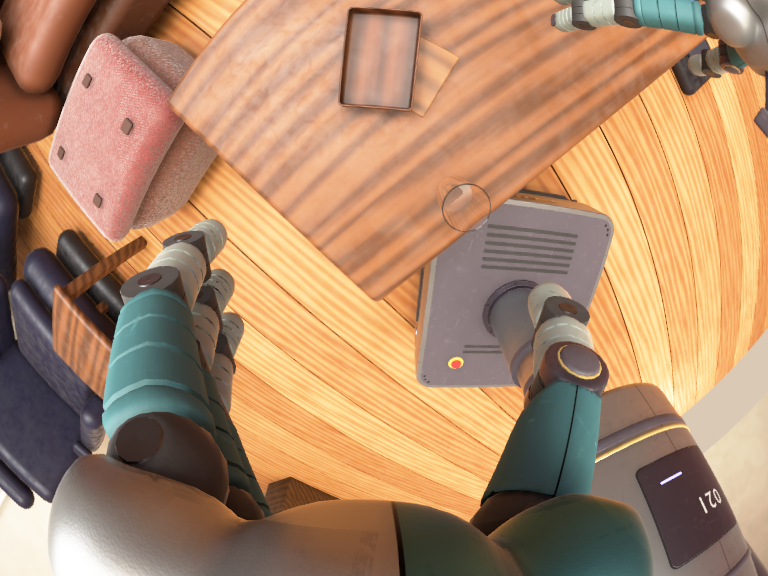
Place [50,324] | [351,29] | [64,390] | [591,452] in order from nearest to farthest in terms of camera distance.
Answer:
[591,452], [351,29], [50,324], [64,390]

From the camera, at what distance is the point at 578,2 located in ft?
0.53

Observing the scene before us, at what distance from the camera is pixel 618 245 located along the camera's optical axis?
1.00 meters

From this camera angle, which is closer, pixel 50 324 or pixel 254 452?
pixel 50 324

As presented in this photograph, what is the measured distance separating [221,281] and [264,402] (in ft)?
5.04

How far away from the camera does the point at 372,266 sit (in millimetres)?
604

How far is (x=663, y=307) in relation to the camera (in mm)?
1145

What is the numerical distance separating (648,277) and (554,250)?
832 millimetres

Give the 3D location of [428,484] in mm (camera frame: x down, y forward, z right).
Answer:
(1417, 1902, 321)

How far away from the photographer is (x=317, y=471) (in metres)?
1.85

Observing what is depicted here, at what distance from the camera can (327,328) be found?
4.027ft

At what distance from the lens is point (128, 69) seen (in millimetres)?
415

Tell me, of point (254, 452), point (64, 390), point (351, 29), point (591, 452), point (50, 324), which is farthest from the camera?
point (254, 452)

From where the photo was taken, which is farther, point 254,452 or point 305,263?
point 254,452

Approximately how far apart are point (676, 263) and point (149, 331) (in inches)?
69.30

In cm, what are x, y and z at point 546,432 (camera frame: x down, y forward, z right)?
(5.0, 8.8, 5.6)

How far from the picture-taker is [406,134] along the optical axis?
48.1 cm

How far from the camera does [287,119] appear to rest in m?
0.47

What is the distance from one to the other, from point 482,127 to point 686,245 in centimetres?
137.7

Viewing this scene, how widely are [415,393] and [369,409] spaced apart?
25.7 cm

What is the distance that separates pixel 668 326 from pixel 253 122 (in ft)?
6.63

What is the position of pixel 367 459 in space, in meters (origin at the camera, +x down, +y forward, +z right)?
(1.072, 1.726, -0.103)

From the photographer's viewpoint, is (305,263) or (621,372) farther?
(621,372)
